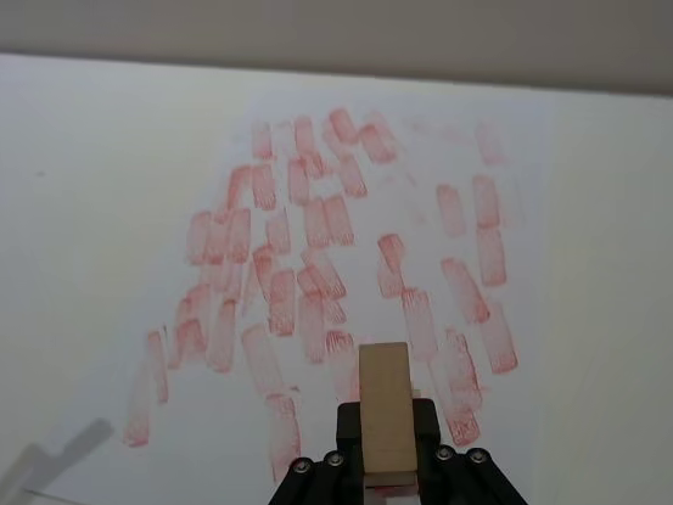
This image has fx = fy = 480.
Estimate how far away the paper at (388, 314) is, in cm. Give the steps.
Actual size ≈ 21.0 cm
Edge pixels: (135, 301), (538, 323)
Size in the image = √((538 - 135)² + (323 - 301)²) = 404 px
Distance = focal length · actual size / size in the image = 480 · 21.0 / 404 = 25.0 cm
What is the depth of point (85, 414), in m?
0.224
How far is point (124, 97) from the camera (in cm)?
37.2
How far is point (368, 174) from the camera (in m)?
0.295
